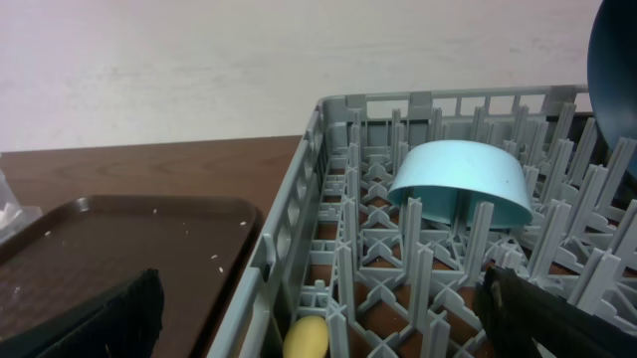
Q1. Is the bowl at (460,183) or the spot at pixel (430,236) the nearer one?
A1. The bowl at (460,183)

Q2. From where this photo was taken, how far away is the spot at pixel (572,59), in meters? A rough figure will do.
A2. 0.50 m

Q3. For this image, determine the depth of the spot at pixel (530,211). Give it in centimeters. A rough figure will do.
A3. 24 cm

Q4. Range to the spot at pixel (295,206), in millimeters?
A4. 292 mm

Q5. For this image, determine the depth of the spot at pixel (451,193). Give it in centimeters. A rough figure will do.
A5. 32 cm

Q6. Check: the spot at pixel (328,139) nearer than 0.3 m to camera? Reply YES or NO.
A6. NO

